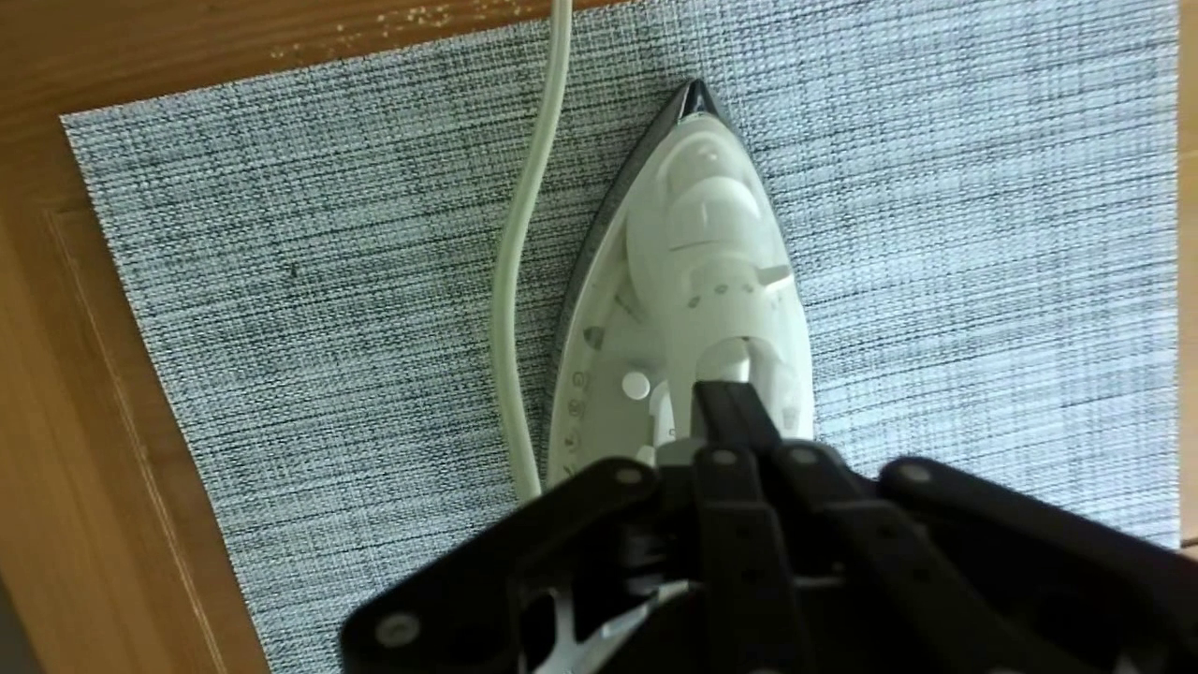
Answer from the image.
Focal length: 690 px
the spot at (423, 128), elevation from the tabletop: 0.0 centimetres.
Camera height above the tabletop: 29.2 centimetres.
